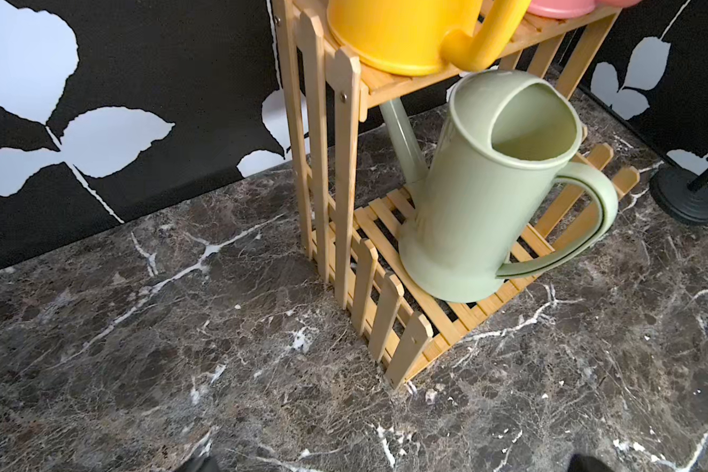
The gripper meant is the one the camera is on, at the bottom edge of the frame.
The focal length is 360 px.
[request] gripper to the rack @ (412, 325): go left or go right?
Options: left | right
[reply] right
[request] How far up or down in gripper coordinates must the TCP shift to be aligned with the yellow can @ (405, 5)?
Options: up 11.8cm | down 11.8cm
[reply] up 11.8cm
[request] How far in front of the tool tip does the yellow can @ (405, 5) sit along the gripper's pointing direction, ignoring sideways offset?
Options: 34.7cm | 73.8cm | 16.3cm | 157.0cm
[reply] 16.3cm
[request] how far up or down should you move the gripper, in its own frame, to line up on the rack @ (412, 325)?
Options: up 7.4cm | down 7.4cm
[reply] down 7.4cm
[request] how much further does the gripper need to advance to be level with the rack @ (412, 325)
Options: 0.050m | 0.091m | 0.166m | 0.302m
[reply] 0.166m
